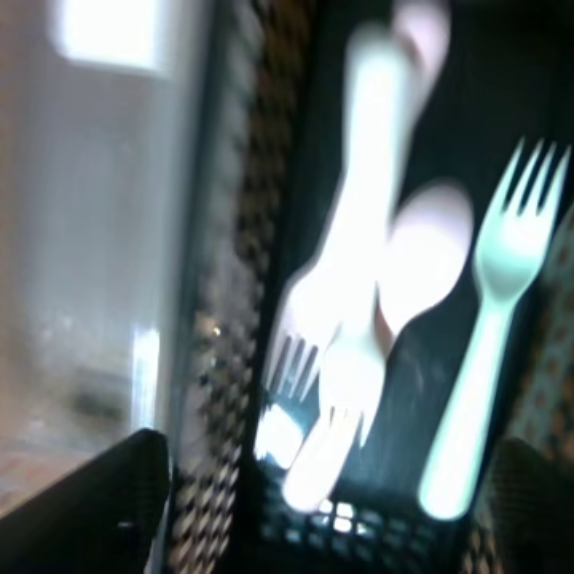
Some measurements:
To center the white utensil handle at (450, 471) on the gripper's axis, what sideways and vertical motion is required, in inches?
Right 2.1 in and down 3.8 in.
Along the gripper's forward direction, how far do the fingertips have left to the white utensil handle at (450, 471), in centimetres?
~9.9 cm.
